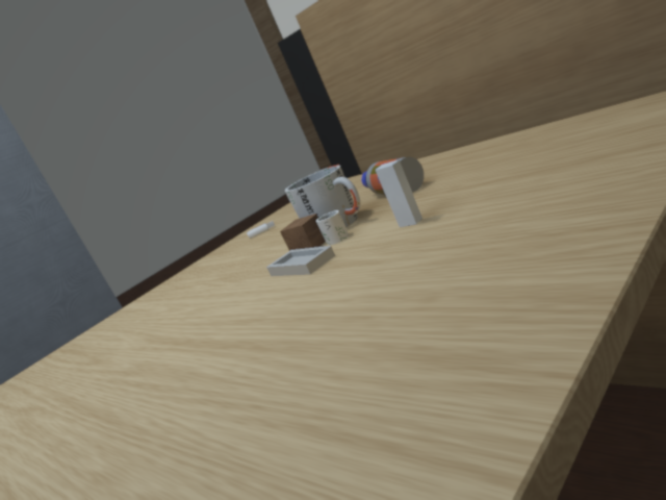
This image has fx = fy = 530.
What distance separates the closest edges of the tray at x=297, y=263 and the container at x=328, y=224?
3.7 cm

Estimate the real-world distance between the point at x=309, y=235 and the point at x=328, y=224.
3.5 cm

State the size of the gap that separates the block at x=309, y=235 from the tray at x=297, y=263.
1.2 cm

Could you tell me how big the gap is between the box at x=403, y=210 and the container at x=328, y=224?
9.4 cm

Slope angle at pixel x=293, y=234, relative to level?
89°

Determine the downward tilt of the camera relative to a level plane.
15°

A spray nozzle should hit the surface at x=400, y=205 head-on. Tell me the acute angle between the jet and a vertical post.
90°

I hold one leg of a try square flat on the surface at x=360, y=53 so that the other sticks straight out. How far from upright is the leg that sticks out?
90°

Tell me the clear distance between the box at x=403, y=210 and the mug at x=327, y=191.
9.1 cm

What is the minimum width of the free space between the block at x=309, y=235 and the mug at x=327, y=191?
0.8 cm

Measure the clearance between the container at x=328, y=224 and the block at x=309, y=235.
0.9 cm

